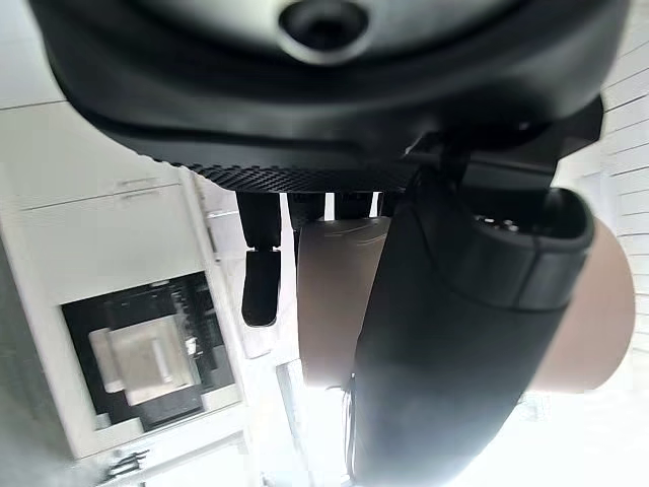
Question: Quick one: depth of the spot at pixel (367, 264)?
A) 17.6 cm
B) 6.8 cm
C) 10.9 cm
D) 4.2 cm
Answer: C

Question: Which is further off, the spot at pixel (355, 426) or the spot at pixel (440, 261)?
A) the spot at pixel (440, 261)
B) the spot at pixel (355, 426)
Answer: B

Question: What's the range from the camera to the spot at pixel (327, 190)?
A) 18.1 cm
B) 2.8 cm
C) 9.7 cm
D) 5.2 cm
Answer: C

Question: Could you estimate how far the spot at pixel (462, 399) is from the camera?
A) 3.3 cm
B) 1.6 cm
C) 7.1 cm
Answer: C

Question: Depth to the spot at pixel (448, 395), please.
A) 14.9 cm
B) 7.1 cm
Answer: B

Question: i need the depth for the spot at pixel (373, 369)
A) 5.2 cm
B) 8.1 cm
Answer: B

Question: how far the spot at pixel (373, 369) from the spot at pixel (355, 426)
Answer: 2.1 cm

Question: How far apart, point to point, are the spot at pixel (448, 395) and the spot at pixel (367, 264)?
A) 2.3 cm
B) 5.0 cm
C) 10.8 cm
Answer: B

